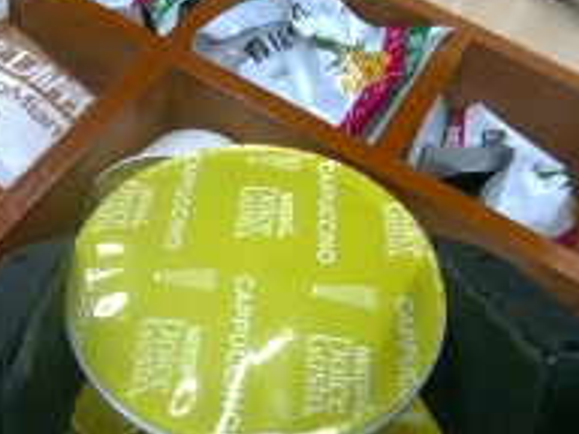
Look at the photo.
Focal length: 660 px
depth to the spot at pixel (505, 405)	8.0 centimetres
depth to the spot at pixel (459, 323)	9.0 centimetres
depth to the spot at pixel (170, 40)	17.7 centimetres
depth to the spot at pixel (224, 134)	18.1 centimetres
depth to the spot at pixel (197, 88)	17.5 centimetres
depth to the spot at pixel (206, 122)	18.1 centimetres
